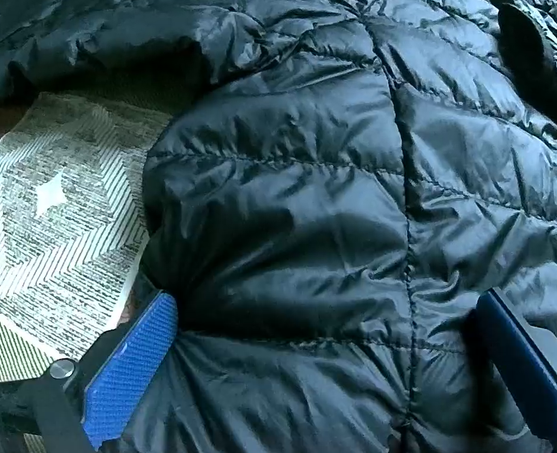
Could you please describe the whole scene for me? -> A shiny, dark quilted garment that looks like a puffer jacket fills most of the view. Beneath it on the left is a pale fabric or mat with a dark printed pattern. Two gripper fingers with blue pads reach in from the lower left and right edges.
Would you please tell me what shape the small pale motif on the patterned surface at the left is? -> It is shaped like a four-pointed star.
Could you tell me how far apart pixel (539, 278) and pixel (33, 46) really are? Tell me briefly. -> Best guess: 23.5 centimetres.
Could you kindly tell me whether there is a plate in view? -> No, there is no plate in view.
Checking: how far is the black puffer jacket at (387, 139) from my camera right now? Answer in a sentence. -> It's roughly 12.8 centimetres from the lens.
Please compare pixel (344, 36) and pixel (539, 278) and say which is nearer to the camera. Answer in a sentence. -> The closer one is pixel (539, 278).
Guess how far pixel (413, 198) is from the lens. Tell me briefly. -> Approximately 11.8 centimetres.
